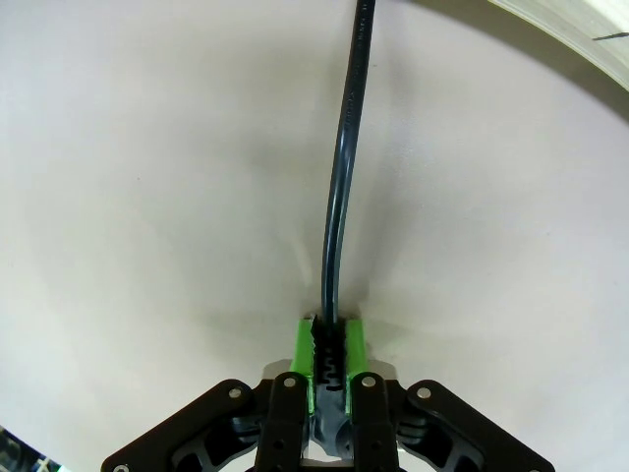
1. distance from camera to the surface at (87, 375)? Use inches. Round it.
about 7 in
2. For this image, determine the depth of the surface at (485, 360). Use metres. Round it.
about 0.16 m
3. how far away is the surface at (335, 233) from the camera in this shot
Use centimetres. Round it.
about 13 cm
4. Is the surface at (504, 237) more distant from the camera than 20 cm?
no
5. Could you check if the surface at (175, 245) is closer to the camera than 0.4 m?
yes
